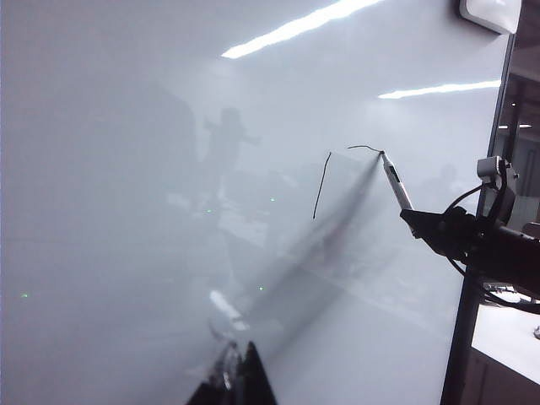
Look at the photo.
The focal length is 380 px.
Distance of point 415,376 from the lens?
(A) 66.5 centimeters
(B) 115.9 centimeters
A
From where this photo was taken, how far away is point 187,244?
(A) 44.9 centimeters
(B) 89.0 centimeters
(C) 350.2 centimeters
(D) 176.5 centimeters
A
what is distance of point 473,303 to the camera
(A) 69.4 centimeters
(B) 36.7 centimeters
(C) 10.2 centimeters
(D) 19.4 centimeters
A
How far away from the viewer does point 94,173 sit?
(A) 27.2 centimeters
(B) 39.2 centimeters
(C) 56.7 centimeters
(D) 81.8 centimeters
B
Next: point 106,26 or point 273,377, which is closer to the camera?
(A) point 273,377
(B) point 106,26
B
